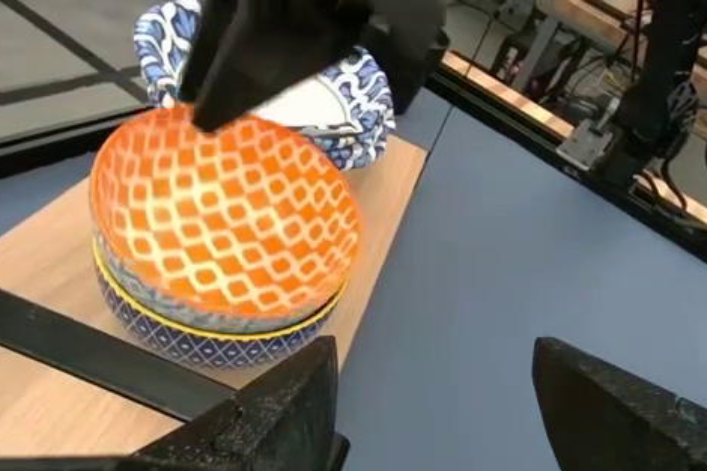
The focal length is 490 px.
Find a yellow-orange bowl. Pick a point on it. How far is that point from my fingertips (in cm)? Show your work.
Where the fingertips would meet: at (435, 361), depth: about 11.0 cm
Yellow-orange bowl: at (227, 212), depth: about 22.1 cm
Forward = object depth - fingertip depth = 22.1 - 11.0 = 11.1 cm
Right of the fingertips: about -8.4 cm
Down from the fingertips: about -4.8 cm
Total distance = sqrt(forward^2 + right^2 + down^2) = sqrt(11.1^2 + (-8.4)^2 + (-4.8)^2) = 14.7 cm
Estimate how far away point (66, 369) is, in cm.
19.9
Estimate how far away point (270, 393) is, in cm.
7.7
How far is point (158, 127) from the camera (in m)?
0.217
